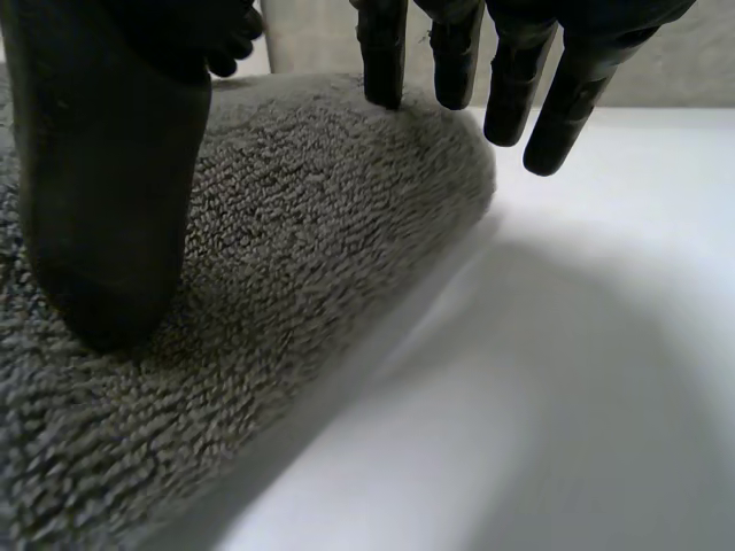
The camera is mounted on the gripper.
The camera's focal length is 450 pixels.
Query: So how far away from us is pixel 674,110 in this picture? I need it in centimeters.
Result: 51.4 centimeters
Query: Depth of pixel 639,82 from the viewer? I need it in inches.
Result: 21.2 inches
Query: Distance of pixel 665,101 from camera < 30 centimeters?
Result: no
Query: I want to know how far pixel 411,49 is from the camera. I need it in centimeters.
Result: 71.3 centimeters
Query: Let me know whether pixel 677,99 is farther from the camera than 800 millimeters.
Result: no
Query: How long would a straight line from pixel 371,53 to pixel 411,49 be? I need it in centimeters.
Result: 50.2 centimeters
